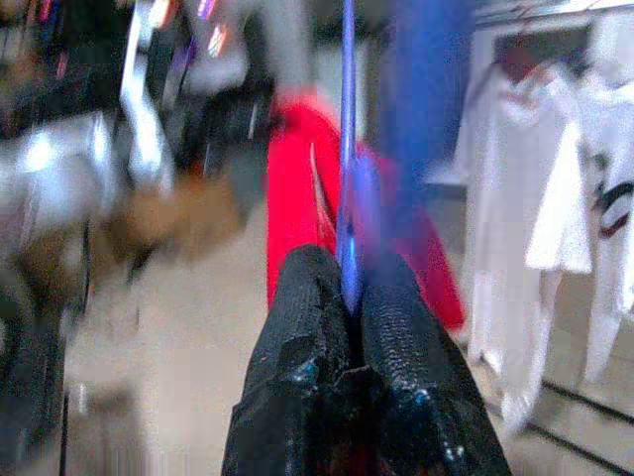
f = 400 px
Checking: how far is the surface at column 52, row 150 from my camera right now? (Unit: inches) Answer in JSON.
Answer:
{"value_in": 10}
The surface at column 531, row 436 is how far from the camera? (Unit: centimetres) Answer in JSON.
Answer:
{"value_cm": 89}
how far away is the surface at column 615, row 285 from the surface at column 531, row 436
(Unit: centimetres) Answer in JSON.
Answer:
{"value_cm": 49}
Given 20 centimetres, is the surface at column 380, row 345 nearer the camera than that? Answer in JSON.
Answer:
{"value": true}
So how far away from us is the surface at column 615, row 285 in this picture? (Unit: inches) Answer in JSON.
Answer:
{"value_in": 23}
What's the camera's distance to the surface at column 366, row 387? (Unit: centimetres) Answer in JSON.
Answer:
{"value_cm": 6}
